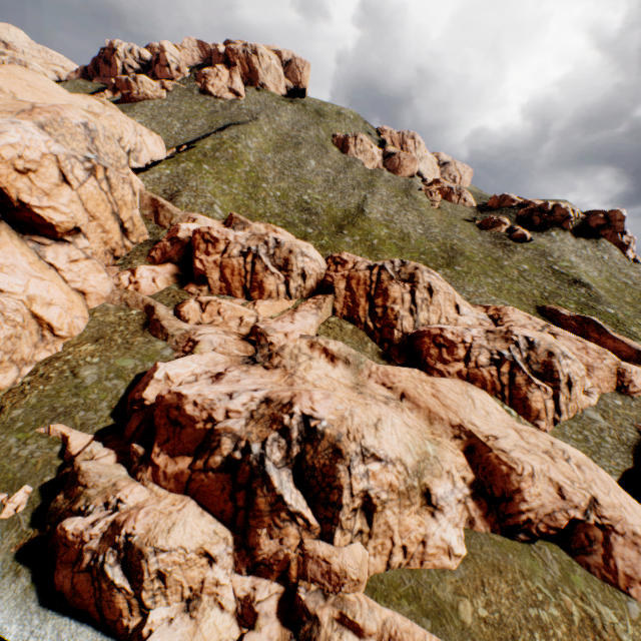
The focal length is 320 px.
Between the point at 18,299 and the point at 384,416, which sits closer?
the point at 384,416

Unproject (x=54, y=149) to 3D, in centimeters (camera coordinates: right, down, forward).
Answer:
(-2660, -1708, 3206)

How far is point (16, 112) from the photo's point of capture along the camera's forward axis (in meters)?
32.8

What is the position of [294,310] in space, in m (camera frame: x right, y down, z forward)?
(-3.06, -1.14, 38.34)

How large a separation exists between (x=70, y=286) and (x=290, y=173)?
2121 inches

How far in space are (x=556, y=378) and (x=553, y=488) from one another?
42.6 feet

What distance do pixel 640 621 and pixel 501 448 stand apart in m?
10.9

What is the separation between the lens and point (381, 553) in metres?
18.5

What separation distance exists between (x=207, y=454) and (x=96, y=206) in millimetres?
32494

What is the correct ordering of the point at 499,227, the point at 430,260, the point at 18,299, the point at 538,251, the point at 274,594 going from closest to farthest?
the point at 274,594
the point at 18,299
the point at 430,260
the point at 538,251
the point at 499,227

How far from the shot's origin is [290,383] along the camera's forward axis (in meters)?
25.7

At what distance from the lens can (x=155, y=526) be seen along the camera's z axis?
16.1 metres

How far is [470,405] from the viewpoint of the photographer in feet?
90.4

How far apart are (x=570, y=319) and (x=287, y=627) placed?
4991cm

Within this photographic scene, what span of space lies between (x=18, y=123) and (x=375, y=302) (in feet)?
132

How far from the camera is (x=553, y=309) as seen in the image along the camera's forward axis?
47.4m

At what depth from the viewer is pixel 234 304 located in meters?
36.8

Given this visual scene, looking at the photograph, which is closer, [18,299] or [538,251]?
[18,299]

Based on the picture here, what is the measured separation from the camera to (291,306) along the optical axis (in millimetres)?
39969

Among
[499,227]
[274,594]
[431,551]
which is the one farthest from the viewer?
[499,227]

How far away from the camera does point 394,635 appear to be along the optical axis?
15.3 metres

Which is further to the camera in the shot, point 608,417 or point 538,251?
point 538,251

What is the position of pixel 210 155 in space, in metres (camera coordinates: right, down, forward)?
(-22.14, -33.25, 64.69)
